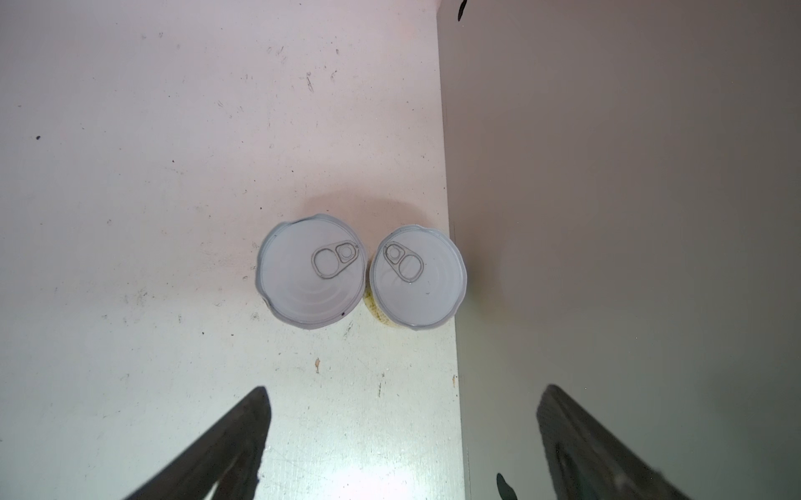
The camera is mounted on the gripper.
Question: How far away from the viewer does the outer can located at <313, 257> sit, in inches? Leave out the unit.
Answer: 7.6

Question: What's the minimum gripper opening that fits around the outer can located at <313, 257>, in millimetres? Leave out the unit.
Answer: 74

